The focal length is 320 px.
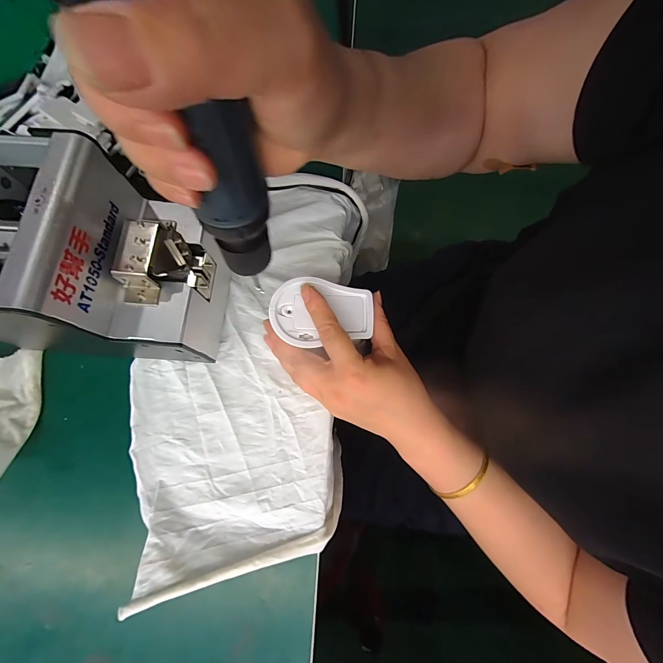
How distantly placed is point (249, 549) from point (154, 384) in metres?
0.173

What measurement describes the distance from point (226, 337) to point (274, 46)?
264 mm

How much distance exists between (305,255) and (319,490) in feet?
0.765

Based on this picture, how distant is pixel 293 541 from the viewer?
277 millimetres

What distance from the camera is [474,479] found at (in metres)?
0.269

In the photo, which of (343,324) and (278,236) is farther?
(278,236)

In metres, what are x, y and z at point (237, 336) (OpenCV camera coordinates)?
(-0.094, 0.005, 0.323)

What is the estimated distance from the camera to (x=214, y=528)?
28.2 cm

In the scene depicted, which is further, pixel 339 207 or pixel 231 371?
pixel 339 207

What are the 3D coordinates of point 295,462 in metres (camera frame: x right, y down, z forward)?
(-0.033, 0.120, 0.295)

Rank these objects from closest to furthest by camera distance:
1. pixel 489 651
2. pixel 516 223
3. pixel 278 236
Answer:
pixel 278 236
pixel 489 651
pixel 516 223

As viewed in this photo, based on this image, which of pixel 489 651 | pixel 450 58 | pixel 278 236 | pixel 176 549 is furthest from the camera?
pixel 489 651

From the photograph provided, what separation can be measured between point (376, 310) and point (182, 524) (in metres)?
0.253

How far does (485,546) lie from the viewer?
0.965 feet

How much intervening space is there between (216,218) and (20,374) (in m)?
0.305

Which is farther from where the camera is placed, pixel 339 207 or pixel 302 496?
pixel 339 207

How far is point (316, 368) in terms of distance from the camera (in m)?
0.270

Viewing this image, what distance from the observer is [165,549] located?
0.866 ft

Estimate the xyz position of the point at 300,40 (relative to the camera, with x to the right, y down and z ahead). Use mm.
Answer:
(-9, -87, 96)

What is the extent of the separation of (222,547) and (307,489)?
8.3 centimetres

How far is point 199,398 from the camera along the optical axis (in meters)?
0.311

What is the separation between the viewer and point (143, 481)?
0.946 feet

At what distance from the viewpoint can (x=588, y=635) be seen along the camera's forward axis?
253 millimetres
